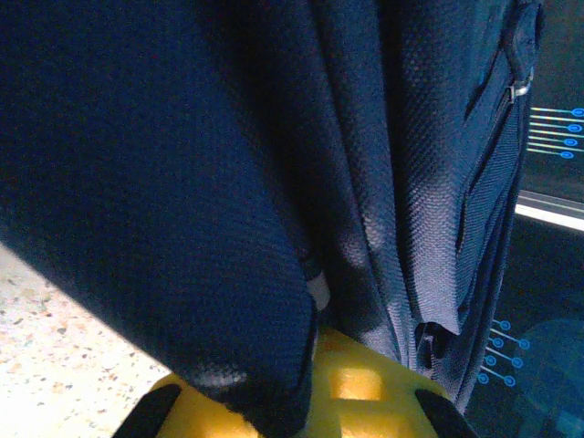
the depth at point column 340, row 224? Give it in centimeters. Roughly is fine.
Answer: 7 cm
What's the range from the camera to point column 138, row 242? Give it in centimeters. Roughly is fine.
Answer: 5 cm
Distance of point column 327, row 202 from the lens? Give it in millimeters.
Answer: 72 mm
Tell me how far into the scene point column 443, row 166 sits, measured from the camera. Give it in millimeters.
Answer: 79 mm
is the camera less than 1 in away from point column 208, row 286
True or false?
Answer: False
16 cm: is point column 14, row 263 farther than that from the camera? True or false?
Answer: False
